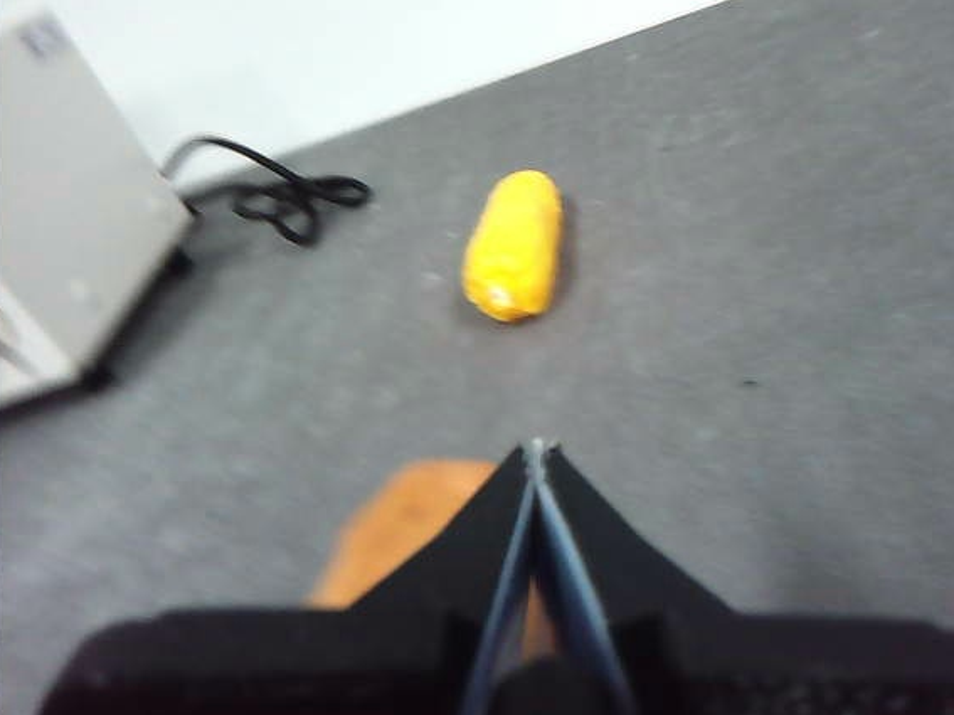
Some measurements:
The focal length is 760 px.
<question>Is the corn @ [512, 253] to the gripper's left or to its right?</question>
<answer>Left.</answer>
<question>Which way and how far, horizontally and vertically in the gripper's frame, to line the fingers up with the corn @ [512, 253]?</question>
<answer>Move the gripper 14 millimetres to the left and 36 millimetres down.</answer>
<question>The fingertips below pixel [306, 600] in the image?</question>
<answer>No.</answer>
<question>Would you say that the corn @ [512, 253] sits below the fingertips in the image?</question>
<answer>No.</answer>
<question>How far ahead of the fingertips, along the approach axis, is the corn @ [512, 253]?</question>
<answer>Still 254 millimetres.</answer>
